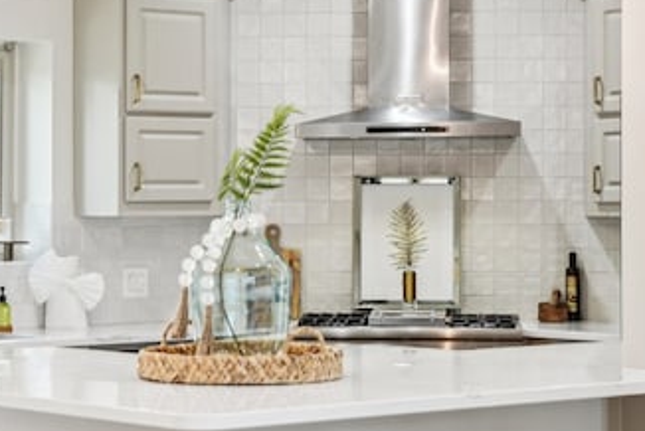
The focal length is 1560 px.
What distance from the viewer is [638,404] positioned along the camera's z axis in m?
3.47

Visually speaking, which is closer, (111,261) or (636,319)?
(636,319)

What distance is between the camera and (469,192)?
6.41 metres

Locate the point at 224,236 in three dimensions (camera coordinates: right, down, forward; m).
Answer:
(-0.20, 0.04, 3.11)

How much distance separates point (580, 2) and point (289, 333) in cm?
344

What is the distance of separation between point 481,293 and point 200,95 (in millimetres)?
1417

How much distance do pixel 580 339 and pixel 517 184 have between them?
84 centimetres

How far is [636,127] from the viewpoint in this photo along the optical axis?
3.39 metres

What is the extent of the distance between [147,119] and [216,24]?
1.57 ft

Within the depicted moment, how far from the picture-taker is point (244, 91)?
634 centimetres

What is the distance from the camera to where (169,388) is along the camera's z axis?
2990mm

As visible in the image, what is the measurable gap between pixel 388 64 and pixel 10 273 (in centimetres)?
169

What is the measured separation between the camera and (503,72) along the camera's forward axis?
20.9ft

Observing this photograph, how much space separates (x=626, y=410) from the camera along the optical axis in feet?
11.5

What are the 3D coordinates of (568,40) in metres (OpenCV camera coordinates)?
(1.00, -0.71, 6.35)

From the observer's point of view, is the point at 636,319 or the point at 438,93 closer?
the point at 636,319

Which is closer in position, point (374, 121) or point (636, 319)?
point (636, 319)

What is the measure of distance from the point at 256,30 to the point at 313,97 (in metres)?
0.36

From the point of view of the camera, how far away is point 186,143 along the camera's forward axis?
6018mm

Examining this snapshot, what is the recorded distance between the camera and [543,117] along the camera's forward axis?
20.8 feet

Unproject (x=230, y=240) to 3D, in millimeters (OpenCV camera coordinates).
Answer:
(-185, 50, 3131)
